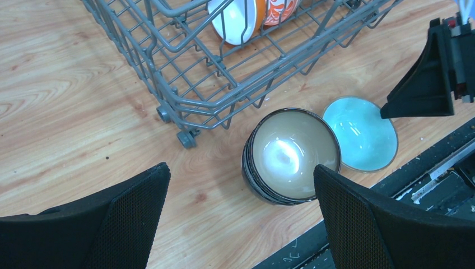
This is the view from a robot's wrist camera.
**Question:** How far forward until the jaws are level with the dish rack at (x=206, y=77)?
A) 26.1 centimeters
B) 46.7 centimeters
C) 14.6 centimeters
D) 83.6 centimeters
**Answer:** A

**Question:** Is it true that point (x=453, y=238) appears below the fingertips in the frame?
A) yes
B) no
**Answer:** A

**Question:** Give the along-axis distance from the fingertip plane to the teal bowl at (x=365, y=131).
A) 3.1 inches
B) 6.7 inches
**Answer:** B

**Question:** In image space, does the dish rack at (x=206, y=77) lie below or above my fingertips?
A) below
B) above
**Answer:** B

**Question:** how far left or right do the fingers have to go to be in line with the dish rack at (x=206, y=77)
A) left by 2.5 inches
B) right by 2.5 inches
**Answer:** A

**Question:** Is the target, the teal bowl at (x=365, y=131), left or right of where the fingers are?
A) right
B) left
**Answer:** A

